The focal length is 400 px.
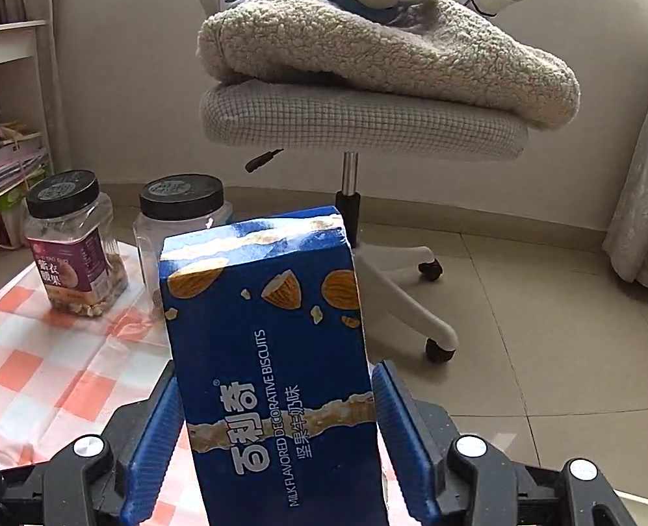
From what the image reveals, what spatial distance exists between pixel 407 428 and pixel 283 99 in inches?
17.10

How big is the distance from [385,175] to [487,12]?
0.69 m

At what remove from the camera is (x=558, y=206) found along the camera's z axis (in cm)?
124.6

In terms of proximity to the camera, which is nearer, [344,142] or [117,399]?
[117,399]

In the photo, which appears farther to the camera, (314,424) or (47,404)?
(47,404)

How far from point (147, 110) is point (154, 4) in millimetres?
371

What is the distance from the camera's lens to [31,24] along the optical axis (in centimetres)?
84.4

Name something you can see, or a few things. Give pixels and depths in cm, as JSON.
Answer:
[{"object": "blue biscuit box", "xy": [277, 367], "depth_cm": 10.6}, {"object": "office chair", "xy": [361, 120], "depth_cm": 44.4}]

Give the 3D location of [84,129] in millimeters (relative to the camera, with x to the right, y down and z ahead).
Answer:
(-852, -492, 1203)

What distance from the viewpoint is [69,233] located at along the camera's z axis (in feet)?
1.27

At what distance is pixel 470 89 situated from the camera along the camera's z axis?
1.508 feet

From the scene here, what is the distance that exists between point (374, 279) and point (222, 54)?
52.7cm

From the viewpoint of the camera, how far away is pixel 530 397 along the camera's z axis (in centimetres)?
72.1

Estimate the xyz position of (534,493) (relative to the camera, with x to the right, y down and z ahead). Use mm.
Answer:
(46, 48, 66)

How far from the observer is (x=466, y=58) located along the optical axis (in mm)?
436

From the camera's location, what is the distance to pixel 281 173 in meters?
1.29

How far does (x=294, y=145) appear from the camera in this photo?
463 mm

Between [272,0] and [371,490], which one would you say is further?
[272,0]
